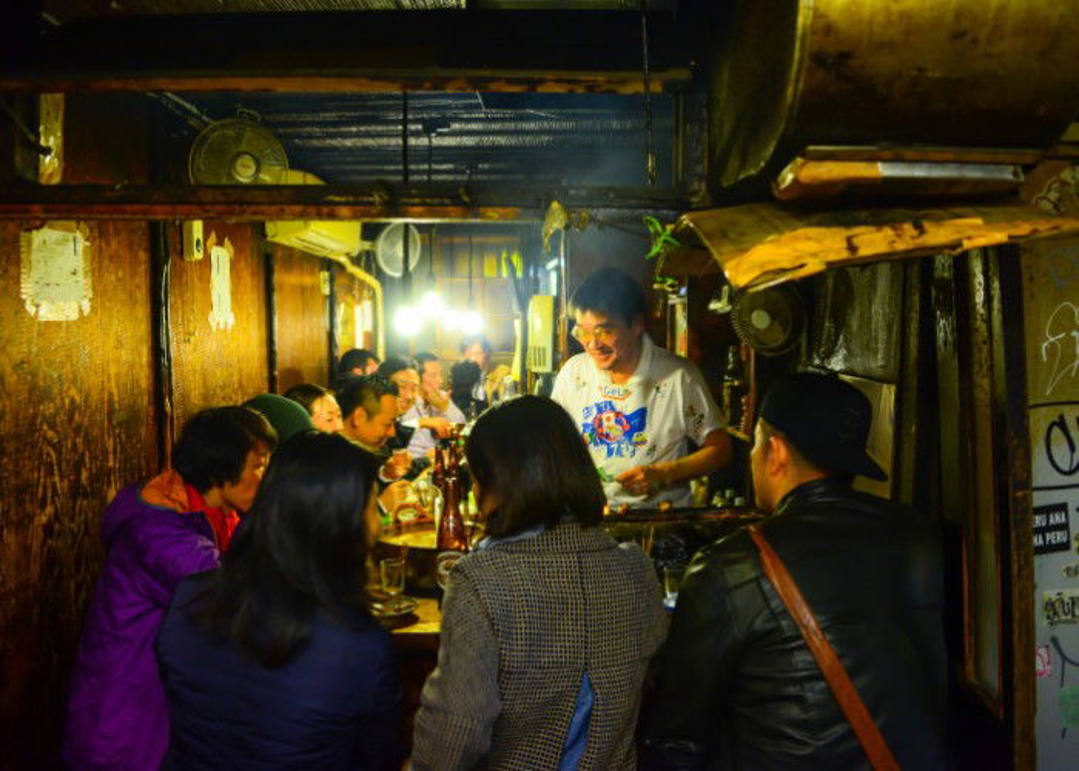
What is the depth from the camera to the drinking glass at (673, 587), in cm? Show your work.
Opposite edges: (672, 566), (672, 610)
True span across the line of sight ≈ 22.0 cm
Span in the image = 610 - 566 = 44 px
Focal length ≈ 740 px
Depth = focal length * true span / span in the image = 740 * 22.0 / 44 = 370.0 cm
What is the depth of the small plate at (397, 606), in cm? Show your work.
Opposite edges: (371, 610), (417, 604)
True span across the line of sight ≈ 22.9 cm
Span in the image = sqrt((417 - 371)^2 + (610 - 604)^2) = 46 px
Depth = focal length * true span / span in the image = 740 * 22.9 / 46 = 368.4 cm
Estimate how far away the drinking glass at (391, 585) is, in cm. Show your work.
Opposite edges: (392, 557), (394, 614)
True span across the line of sight ≈ 29.4 cm
Span in the image = sqrt((394 - 392)^2 + (614 - 557)^2) = 57 px
Depth = focal length * true span / span in the image = 740 * 29.4 / 57 = 381.7 cm
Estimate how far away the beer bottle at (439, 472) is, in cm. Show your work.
Opposite edges: (443, 444), (436, 491)
True span across the line of sight ≈ 30.6 cm
Span in the image = sqrt((443 - 436)^2 + (491 - 444)^2) = 48 px
Depth = focal length * true span / span in the image = 740 * 30.6 / 48 = 471.8 cm
